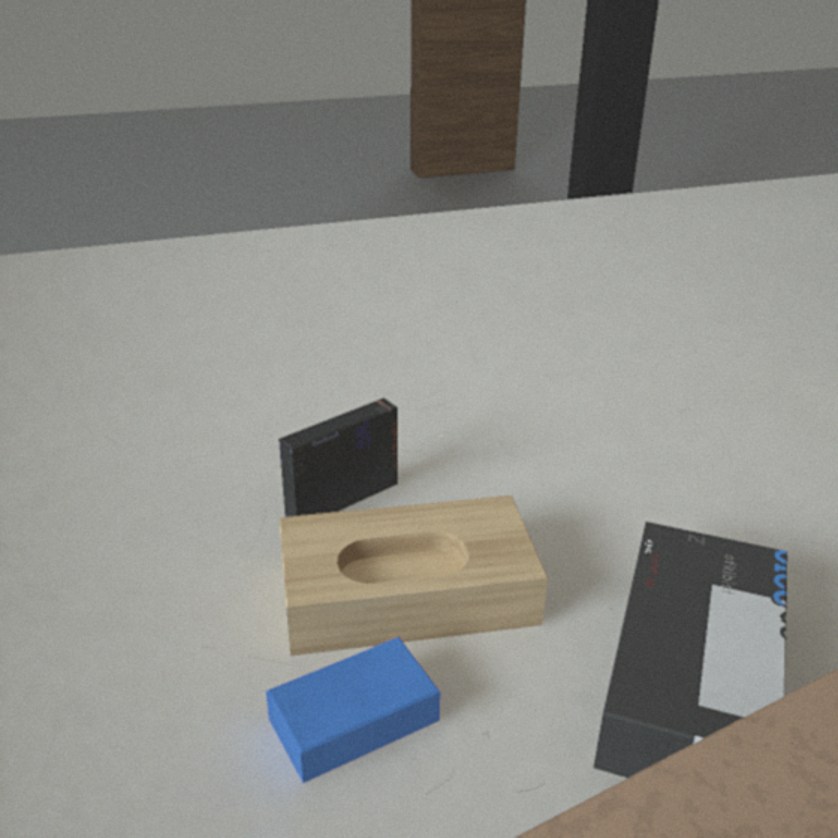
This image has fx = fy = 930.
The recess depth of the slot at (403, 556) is 10 mm.
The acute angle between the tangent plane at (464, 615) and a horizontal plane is 90°.
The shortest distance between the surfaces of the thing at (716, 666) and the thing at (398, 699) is 53 mm.
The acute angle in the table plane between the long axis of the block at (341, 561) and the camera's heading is 79°.
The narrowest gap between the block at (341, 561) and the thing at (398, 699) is 12 mm.
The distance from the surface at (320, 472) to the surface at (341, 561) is 52 mm.
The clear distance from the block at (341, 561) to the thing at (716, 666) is 30 mm.
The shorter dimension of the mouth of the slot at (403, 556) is 26 mm.
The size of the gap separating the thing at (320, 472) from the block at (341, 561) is 21 mm.
